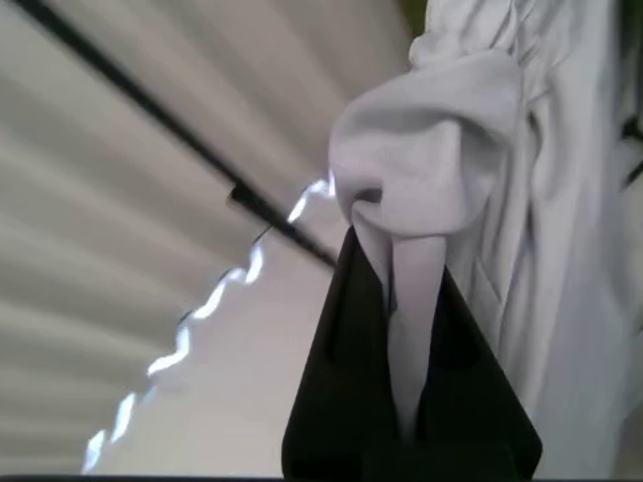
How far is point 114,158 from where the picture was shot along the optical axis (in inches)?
45.74

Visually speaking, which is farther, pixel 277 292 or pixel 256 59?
pixel 277 292

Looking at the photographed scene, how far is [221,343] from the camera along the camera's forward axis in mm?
1492

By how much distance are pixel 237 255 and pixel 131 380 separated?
1.857ft

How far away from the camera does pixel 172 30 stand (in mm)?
1047

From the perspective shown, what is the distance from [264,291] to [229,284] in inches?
6.42

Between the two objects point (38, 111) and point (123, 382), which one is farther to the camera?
point (123, 382)

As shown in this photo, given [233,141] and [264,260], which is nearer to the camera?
[233,141]

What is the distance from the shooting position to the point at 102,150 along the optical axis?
1.133 metres

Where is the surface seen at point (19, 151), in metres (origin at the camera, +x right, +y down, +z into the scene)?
(-0.680, -0.201, 1.007)

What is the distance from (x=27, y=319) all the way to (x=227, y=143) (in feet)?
2.392

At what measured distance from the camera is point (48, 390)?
134.7 centimetres

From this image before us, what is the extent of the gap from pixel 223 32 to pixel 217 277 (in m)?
0.802

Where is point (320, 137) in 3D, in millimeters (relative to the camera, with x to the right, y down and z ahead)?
(1, -343, 1441)

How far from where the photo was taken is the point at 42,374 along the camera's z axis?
130.6cm

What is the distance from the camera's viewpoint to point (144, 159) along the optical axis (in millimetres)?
1204

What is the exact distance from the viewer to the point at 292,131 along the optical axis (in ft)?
4.527

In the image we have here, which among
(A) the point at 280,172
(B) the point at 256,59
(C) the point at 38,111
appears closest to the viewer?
(C) the point at 38,111

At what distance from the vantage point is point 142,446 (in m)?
1.472

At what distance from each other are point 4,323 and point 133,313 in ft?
1.108

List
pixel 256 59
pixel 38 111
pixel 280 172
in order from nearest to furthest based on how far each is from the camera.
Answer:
pixel 38 111 < pixel 256 59 < pixel 280 172

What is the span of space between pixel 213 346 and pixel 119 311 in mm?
320

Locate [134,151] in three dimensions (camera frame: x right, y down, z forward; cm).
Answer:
(-49.5, -23.7, 117.7)
